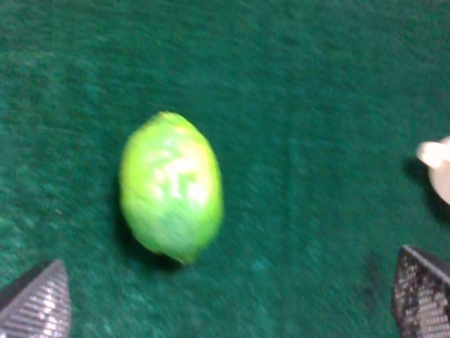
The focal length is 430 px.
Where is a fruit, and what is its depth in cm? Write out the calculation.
Location: (170, 186)
Endpoints: (168, 112), (173, 259)
Size in the image = sqrt((173 - 168)^2 + (259 - 112)^2) = 147 px
Real size: about 8.4 cm
Distance = focal length * real size / size in the image = 430 * 8.4 / 147 = 24.6 cm
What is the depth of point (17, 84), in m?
0.275
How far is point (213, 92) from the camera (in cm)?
30.1
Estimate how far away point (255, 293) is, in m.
0.299
